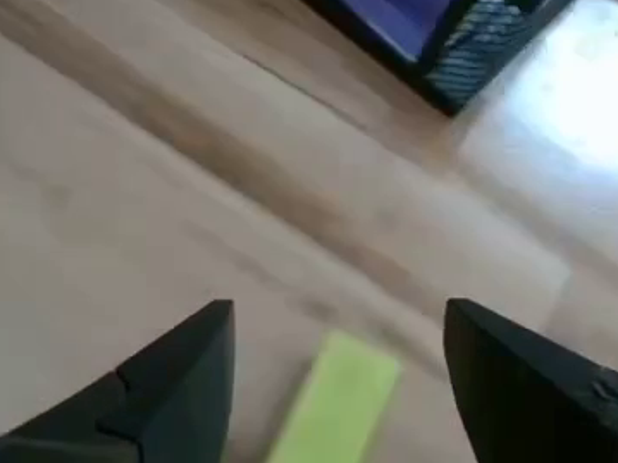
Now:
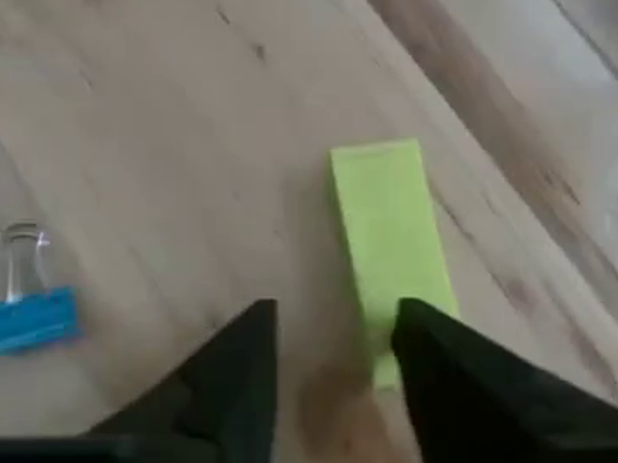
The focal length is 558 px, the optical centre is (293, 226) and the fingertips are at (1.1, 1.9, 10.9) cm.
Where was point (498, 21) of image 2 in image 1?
[257, 115]
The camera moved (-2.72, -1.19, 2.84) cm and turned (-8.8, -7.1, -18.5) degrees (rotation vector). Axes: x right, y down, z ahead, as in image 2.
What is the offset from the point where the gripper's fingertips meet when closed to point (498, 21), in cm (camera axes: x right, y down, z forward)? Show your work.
In image 1: (257, 115)
Lens distortion: small
With the camera's turn undone = (257, 115) rotated by (8.8, 7.1, 18.5) degrees = (378, 28)
Disparity in x = 378 − 498 = -120 px
Pixels from centre = 378 − 293 = 85 px
Depth = (focal length × move right − pixels from centre × move ahead) / disparity = (558 × (-2.72) − 85 × 2.84) / (-120) = (-1517.76 − 241.4) / (-120) = -1759.16 / (-120) = 14.7 cm
Right of the camera = (x − centre x) × depth / focal length = (498 − 293) × 14.7 / 558 = 5.4 cm
Down from the camera = (y − centre y) × depth / focal length = (21 − 226) × 14.7 / 558 = -5.4 cm
Offset = (right, down, depth) − fingertips = (5.4, -5.4, 14.7) − (1.1, 1.9, 10.9) = (4.3, -7.3, 3.8) cm
Would the fingertips close on that exact spot? no
